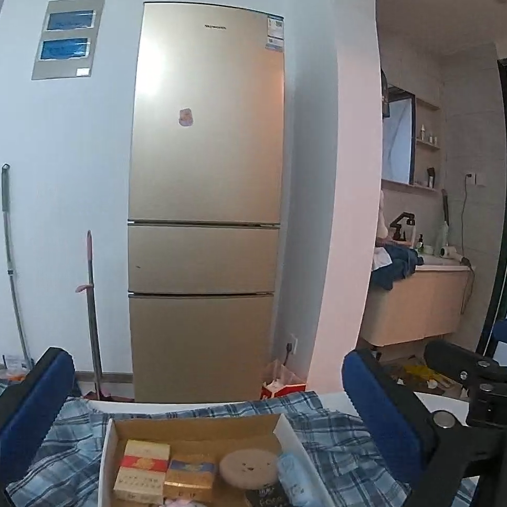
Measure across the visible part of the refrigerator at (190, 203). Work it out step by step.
Actual span ≈ 51.4 cm
Edges: (129, 201), (279, 207)
Span in the image = √((279 - 129)² + (207 - 201)²) = 150 px
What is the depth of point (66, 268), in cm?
153.1
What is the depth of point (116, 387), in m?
1.61
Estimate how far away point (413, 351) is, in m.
1.98
